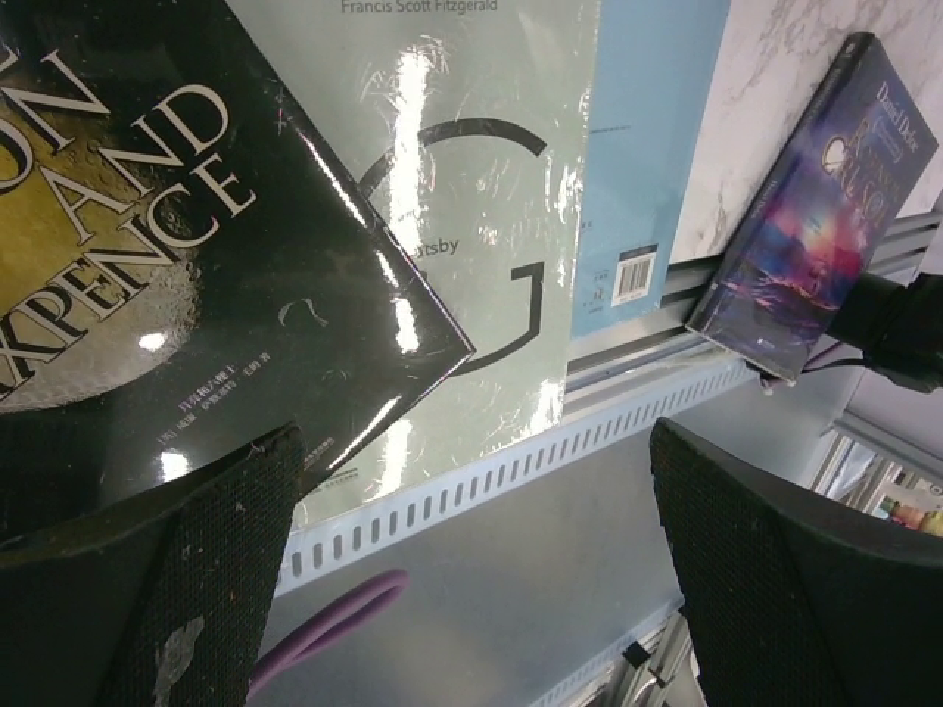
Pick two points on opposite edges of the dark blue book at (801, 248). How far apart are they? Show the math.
Real size ≈ 21.6 cm
Edge pixels: (741, 354), (900, 79)
Size in pixels = √((900 - 741)² + (354 - 79)²) = 318 px
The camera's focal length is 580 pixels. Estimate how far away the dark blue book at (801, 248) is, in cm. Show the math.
Depth = focal length · real size / size in pixels = 580 · 21.6 / 318 = 39.4 cm
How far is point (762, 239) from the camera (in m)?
0.393
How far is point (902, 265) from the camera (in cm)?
68.0
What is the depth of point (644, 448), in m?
0.471
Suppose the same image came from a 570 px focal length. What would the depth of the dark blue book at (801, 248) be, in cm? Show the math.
Depth = focal length · real size / size in pixels = 570 · 21.6 / 318 = 38.7 cm
